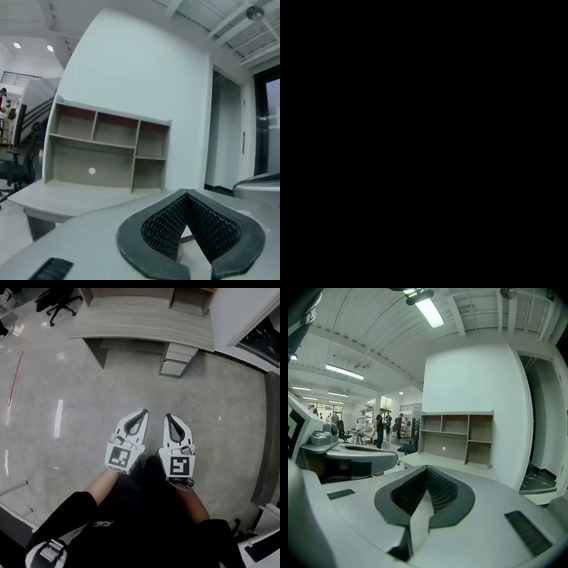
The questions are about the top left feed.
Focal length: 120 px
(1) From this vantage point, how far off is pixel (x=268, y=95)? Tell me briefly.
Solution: The camera is separated from pixel (x=268, y=95) by 117.5 cm.
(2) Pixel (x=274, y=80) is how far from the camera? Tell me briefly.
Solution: The distance between the lens and pixel (x=274, y=80) is 105.1 cm.
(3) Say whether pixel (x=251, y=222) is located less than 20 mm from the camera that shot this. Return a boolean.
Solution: False
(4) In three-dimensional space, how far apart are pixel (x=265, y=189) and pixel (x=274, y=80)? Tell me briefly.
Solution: Between pixel (x=265, y=189) and pixel (x=274, y=80), the distance is 249.2 cm.
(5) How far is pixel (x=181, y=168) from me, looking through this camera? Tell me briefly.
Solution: Measured from the camera, pixel (x=181, y=168) is 109.7 cm away.
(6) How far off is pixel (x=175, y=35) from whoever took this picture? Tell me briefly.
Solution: Pixel (x=175, y=35) sits 108.3 cm from the camera.
